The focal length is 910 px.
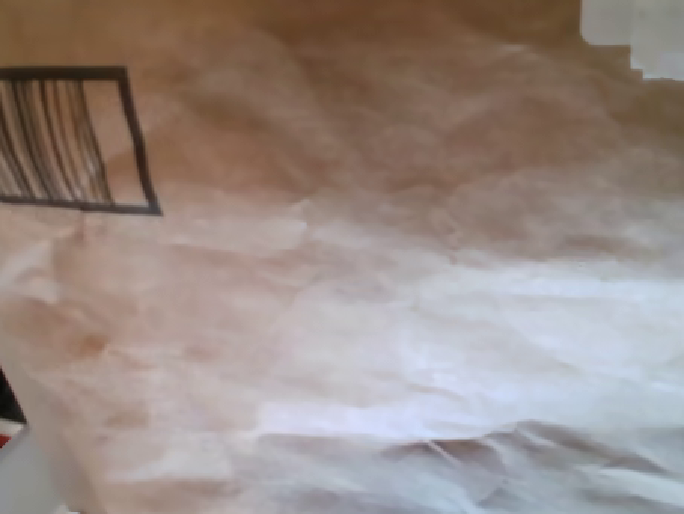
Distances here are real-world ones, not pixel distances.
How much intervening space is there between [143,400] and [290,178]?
0.404 feet

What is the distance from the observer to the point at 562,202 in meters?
0.18

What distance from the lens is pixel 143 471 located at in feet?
1.06

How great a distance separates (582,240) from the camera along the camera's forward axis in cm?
18.0

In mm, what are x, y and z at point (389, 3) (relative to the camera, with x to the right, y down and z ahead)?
(9, -47, 171)

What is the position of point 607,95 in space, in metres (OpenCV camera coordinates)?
(0.046, -0.028, 0.163)

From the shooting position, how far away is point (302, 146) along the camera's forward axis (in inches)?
7.48

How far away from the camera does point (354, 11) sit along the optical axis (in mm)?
174

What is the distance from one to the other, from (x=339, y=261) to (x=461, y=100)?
0.05 metres

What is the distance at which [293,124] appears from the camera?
0.617 feet

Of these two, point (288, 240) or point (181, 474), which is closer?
point (288, 240)

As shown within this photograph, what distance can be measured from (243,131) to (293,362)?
0.245ft

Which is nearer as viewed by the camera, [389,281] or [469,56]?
[469,56]

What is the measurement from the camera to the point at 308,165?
192 mm

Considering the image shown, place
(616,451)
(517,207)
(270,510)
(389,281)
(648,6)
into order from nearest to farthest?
(648,6)
(517,207)
(389,281)
(616,451)
(270,510)

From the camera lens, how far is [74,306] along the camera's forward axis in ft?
0.87

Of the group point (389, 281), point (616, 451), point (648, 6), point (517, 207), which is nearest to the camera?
point (648, 6)

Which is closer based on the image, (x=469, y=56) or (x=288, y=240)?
(x=469, y=56)

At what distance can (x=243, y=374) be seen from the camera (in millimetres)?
257

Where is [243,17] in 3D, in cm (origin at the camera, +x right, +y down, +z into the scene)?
(-2.0, -4.8, 18.3)

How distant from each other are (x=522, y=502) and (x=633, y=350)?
0.249ft

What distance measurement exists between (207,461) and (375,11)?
0.600 feet

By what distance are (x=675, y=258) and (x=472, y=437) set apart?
93 millimetres
